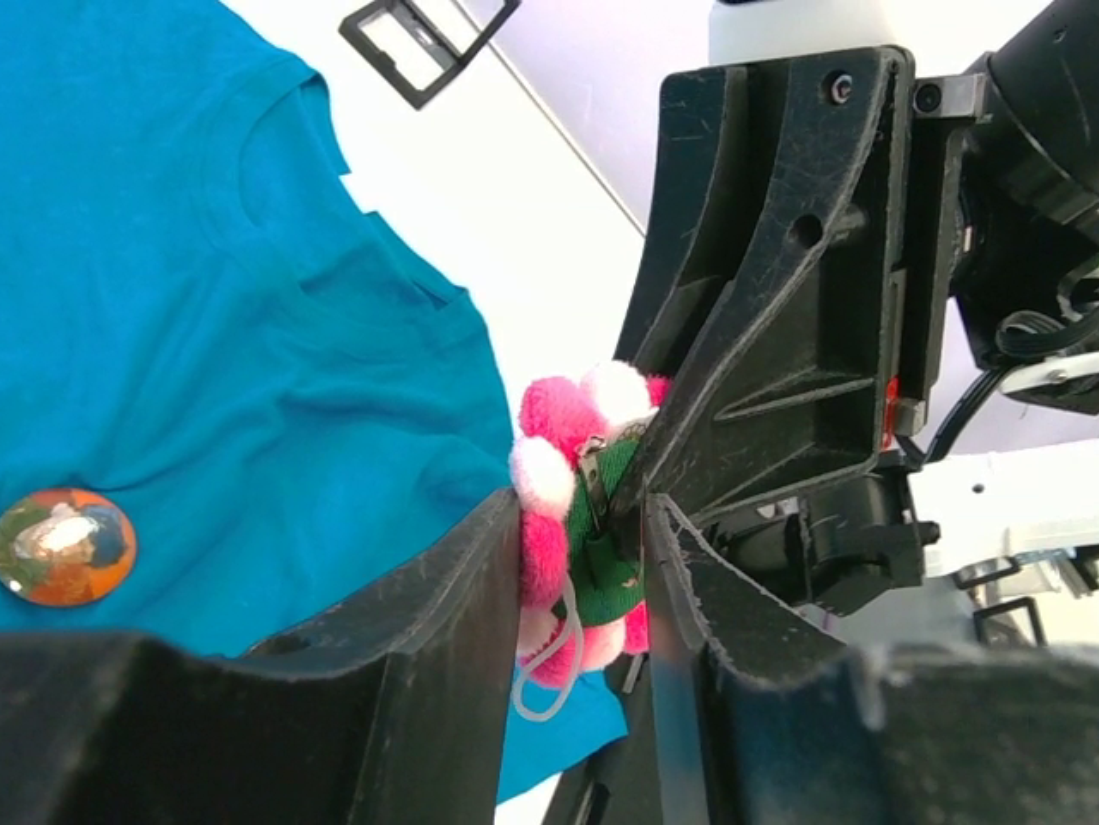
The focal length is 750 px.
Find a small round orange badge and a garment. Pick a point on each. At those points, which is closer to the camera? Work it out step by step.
Small round orange badge: pixel (64, 542), depth ~ 26.0 cm
Garment: pixel (181, 342), depth ~ 32.0 cm
Depths: 26.0 < 32.0
Closer to the camera: small round orange badge
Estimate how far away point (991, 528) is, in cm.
42.2
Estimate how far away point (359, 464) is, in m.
0.356
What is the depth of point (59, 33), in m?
0.338
